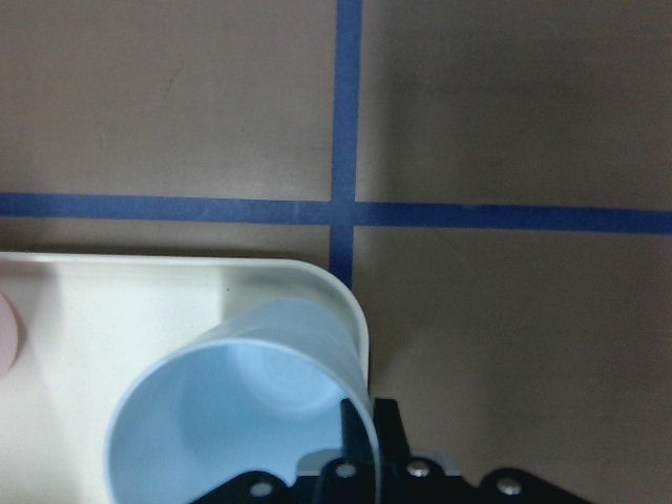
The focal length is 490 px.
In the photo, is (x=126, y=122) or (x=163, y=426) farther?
(x=126, y=122)

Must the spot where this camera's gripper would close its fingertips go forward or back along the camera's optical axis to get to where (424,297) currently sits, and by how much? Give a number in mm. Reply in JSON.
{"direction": "forward", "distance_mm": 49}

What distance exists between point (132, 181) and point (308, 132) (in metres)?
0.075

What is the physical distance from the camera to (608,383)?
21.5 cm

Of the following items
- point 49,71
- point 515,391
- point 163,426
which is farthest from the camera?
point 515,391

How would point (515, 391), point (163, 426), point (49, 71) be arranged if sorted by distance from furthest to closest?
point (515, 391)
point (49, 71)
point (163, 426)

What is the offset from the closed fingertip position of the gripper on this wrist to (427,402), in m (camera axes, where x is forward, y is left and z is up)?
(0.057, -0.027, -0.009)

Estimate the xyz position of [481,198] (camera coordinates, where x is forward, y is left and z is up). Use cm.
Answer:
(20.1, -5.9, 2.3)

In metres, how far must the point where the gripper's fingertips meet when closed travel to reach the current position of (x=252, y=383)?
0.068

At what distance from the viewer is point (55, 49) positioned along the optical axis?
19.2 cm

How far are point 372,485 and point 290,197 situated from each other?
12.3cm

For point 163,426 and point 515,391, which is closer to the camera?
point 163,426

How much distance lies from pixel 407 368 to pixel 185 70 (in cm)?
15.5

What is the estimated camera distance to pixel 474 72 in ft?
0.633

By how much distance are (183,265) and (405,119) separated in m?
0.110

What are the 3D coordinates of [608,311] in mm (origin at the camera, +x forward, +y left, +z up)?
(209, -116, -25)

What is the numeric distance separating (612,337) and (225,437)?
0.167 metres

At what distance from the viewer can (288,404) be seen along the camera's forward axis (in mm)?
208

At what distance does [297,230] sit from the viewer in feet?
0.671

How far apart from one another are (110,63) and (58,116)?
0.031 meters

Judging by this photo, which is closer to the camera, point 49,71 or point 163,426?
point 163,426

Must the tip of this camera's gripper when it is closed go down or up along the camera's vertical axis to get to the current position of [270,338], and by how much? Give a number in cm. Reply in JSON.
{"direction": "up", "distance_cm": 3.2}

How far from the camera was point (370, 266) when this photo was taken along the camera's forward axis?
20.7 centimetres

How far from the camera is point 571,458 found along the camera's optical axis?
22.1 centimetres

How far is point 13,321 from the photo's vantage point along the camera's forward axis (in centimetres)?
20.5

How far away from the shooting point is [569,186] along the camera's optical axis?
200 millimetres

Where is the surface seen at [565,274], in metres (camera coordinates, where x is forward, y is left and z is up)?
(0.206, -0.096, -0.009)
